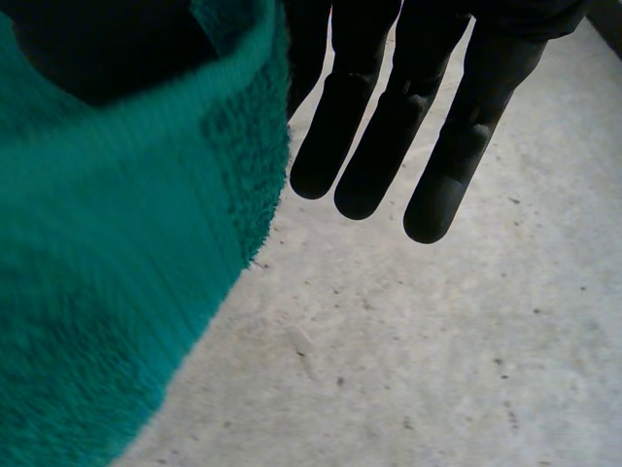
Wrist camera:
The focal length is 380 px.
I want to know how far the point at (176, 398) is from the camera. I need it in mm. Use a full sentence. The depth of the point at (176, 398) is 428 millimeters.
